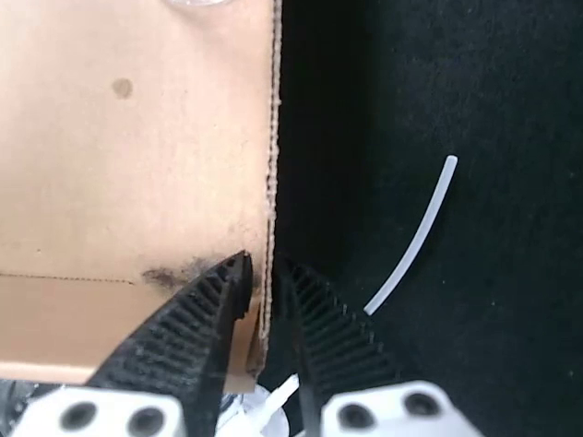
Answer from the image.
### From this vantage point, how far off is the spot at [68, 422]? (Unit: cm)
The depth is 7.3 cm.

### Find the distance between the spot at [123, 30] and the camera. (Unit: cm)
Looks like 12.8 cm.

### Depth comparison between the spot at [377, 253] and the spot at [392, 371]: which is farther?
I'd go with the spot at [377, 253].

### How far do you reckon the spot at [112, 248] is from the spot at [68, 422]? (Unit: cm)
Just about 7.6 cm.

